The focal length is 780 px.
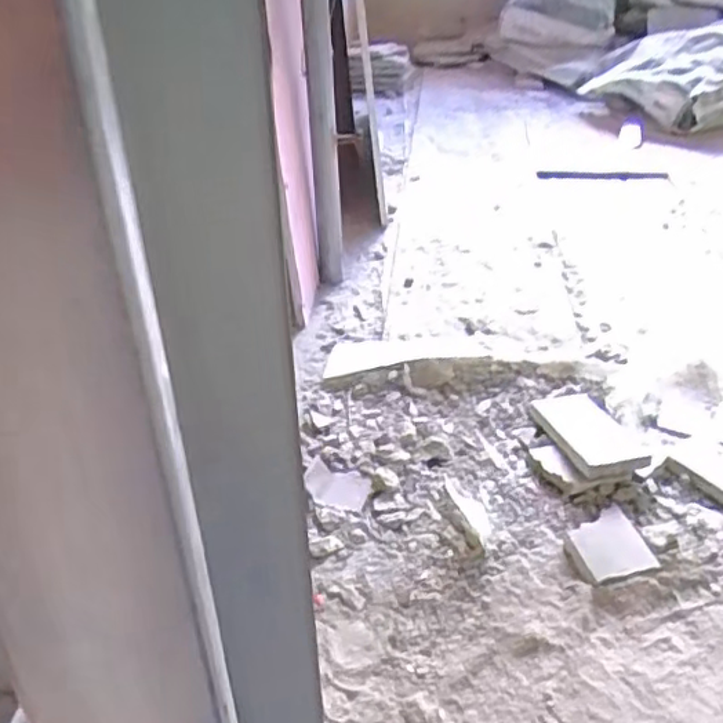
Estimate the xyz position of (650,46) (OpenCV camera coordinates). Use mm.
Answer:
(746, -814, 2001)

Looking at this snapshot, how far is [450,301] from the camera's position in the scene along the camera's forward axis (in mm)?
1251

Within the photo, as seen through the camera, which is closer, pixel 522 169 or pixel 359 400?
pixel 359 400

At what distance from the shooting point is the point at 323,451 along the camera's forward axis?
0.94 meters

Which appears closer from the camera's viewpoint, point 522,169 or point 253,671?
point 253,671

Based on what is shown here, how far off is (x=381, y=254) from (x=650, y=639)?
84.8 centimetres

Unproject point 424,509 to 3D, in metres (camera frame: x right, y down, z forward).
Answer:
(0.070, 0.165, 0.860)

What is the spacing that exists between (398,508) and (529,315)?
1.507ft

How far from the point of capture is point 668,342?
113.9 cm

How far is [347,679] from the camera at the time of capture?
0.70 meters

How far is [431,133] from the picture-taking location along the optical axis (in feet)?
6.45

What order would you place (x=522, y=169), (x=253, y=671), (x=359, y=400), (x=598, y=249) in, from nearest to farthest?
(x=253, y=671), (x=359, y=400), (x=598, y=249), (x=522, y=169)

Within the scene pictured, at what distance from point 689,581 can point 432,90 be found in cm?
192.1

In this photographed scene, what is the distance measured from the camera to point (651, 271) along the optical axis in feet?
4.35

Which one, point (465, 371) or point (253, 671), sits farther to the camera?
point (465, 371)

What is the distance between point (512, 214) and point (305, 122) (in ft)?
1.56

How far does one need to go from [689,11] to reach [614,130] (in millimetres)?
687

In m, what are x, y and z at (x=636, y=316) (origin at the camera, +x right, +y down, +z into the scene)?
(0.427, -0.069, 1.201)

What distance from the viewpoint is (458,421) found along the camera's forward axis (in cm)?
99.8

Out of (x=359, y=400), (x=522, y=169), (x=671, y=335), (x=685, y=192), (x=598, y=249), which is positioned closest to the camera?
(x=359, y=400)

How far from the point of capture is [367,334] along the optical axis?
1197mm

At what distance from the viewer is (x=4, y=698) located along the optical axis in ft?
2.30

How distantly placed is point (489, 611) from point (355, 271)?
0.76 meters
